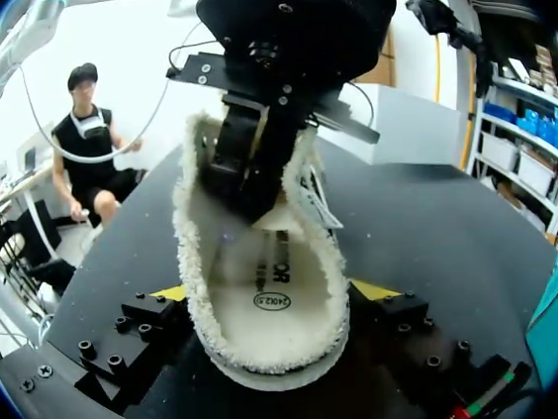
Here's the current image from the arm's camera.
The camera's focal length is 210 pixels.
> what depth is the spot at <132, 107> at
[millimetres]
1145 millimetres
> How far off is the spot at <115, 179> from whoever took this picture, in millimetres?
946 millimetres
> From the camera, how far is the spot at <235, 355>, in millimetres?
62 millimetres
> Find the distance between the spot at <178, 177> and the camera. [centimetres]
29.6 centimetres
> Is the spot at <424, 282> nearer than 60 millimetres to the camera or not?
nope
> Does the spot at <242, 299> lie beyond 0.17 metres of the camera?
nope
